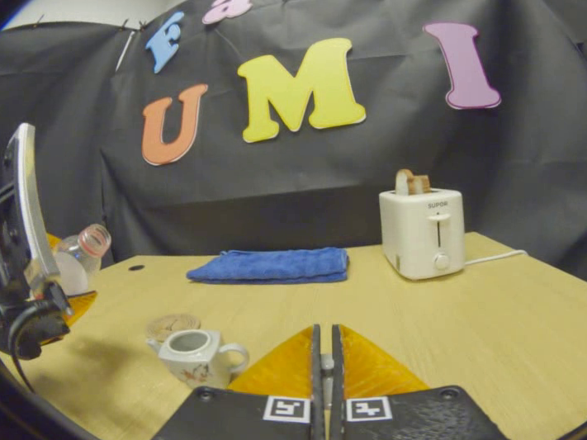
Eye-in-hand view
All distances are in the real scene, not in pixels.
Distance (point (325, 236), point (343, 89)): 483 millimeters
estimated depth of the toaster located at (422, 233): 423 millimeters
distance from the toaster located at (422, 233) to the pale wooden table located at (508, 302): 198 millimeters
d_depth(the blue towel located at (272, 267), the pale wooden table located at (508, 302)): 288 millimeters
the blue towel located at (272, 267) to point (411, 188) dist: 341 millimeters
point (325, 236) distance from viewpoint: 782 millimeters
